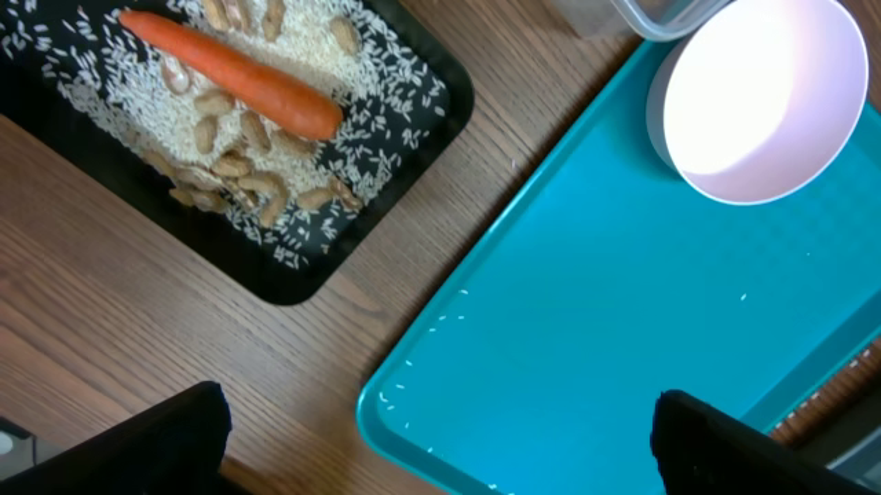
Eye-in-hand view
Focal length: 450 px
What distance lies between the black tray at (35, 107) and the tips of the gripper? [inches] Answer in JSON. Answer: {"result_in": 12.3}
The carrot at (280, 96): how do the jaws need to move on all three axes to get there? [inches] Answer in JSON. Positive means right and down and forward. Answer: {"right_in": -3.6, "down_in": -1.5, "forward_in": 7.8}
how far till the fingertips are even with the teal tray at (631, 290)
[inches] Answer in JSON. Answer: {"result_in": 8.6}
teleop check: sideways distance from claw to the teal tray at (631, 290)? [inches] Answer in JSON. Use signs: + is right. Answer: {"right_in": 5.7}
